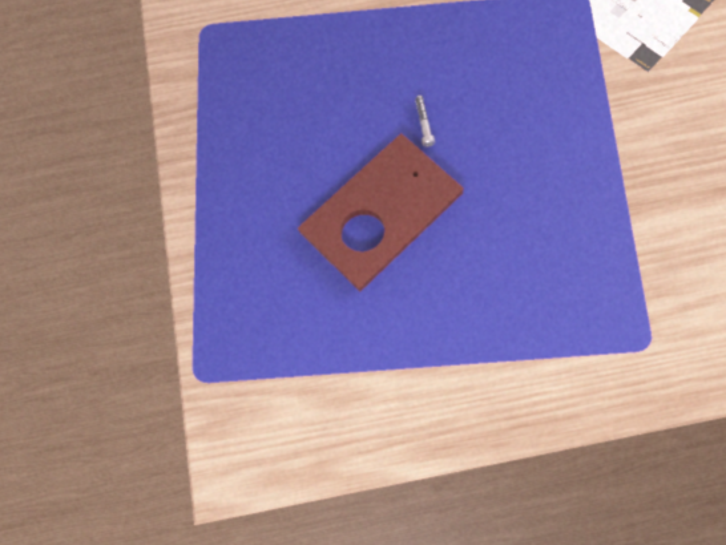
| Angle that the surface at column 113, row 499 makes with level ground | 0 degrees |
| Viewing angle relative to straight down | 18 degrees |
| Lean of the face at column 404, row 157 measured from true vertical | 90 degrees |
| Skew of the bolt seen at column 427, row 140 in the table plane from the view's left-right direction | 80 degrees |
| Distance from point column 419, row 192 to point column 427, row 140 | 41 mm |
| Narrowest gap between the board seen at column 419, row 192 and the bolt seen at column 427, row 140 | 6 mm |
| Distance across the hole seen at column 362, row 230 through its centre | 31 mm |
